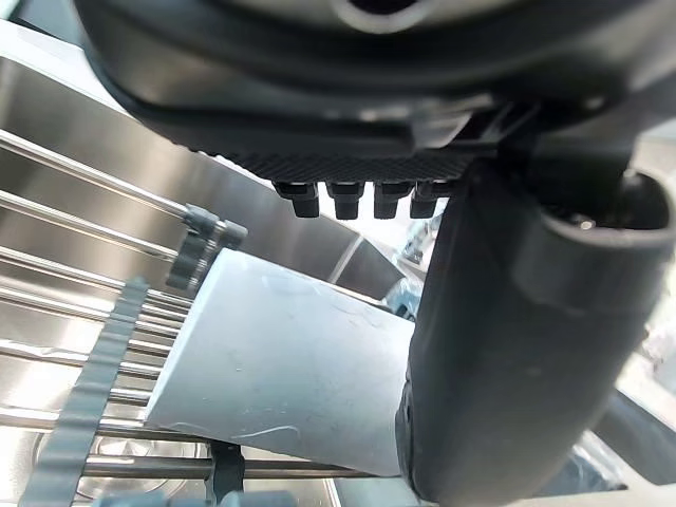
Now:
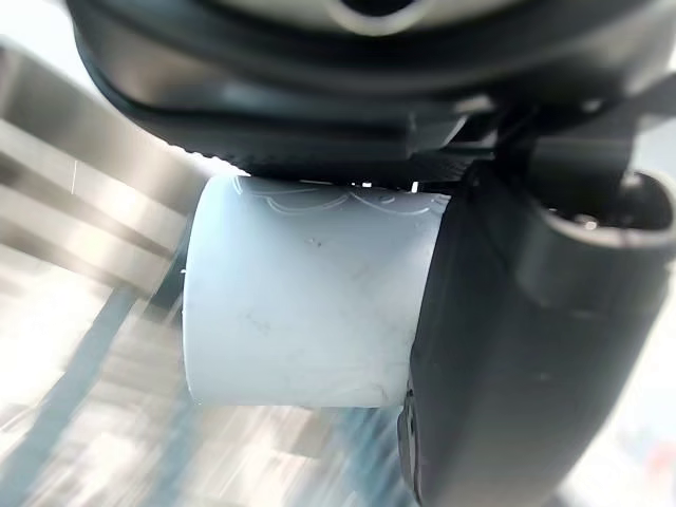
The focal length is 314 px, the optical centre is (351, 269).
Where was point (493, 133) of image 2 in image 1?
on the gripper
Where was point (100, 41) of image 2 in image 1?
on the gripper
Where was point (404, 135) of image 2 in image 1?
on the gripper
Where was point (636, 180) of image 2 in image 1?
on the gripper
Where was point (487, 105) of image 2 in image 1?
on the gripper
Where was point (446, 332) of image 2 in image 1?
on the gripper
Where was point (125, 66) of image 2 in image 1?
on the gripper
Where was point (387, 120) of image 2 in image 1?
on the gripper
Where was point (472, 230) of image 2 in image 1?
on the gripper
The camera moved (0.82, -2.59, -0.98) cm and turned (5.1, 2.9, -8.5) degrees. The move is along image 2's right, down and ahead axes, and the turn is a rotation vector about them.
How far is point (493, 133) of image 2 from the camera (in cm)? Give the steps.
Same point in image 1: it moves with the camera, so can't triangulate
Estimated depth ~ 5.3 cm
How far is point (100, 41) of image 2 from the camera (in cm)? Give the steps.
Same point in image 1: it moves with the camera, so can't triangulate
Estimated depth ~ 4.6 cm
